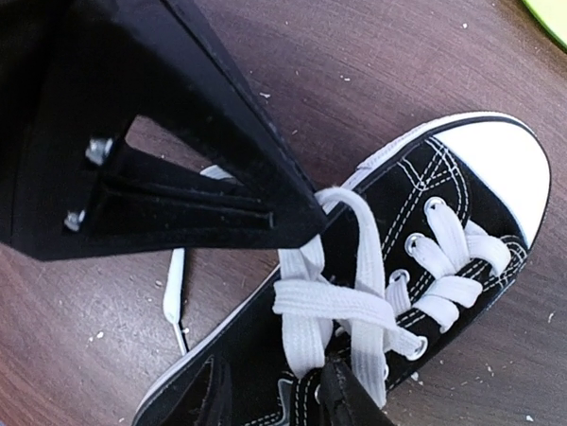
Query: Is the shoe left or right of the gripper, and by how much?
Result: 6.2 centimeters to the right
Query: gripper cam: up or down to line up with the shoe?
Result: Up
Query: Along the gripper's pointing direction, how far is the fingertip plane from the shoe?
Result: 3.9 centimeters
